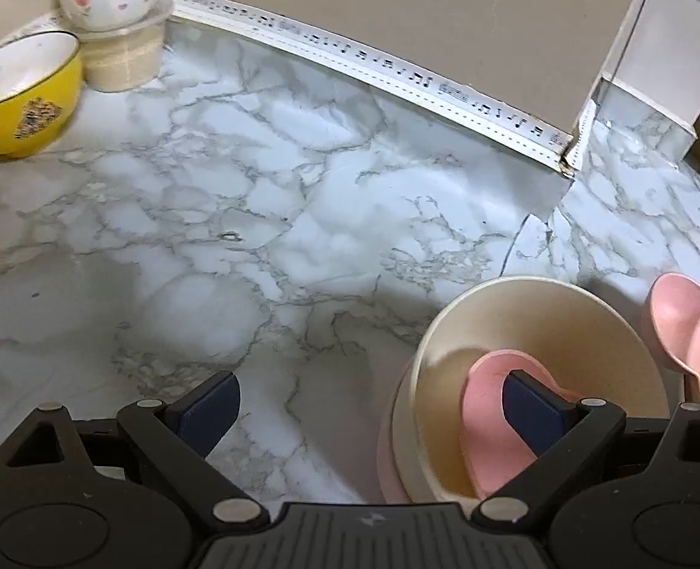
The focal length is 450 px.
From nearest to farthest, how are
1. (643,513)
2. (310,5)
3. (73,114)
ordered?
(643,513) → (310,5) → (73,114)

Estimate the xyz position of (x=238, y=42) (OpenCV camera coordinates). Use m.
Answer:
(-0.103, -0.216, 0.363)

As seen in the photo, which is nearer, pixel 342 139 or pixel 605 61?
pixel 605 61

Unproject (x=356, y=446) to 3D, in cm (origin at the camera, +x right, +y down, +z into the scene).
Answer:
(0.3, 8.2, 22.1)

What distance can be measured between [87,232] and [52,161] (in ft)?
0.326

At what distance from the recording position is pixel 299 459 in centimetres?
21.3

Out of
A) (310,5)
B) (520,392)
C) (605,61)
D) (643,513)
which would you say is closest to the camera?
(643,513)

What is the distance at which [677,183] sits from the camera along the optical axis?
42.6 centimetres

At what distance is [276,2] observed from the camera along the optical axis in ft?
1.089

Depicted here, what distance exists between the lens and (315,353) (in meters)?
0.249

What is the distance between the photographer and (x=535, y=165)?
30.2 cm

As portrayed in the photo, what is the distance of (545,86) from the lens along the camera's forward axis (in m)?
0.273

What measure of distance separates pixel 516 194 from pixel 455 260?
82mm

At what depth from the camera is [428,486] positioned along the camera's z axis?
0.426 feet

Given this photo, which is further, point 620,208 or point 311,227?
point 620,208

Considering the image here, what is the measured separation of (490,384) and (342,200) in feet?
0.608

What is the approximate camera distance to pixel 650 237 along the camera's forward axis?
0.354m

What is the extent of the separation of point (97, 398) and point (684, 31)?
61.1 centimetres

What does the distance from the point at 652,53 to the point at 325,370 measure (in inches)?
18.91

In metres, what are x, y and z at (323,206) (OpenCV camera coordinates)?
(-0.019, -0.054, 0.315)

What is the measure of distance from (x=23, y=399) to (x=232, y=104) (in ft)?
0.962

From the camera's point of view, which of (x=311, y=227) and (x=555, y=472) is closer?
(x=555, y=472)

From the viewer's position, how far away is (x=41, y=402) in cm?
20.4
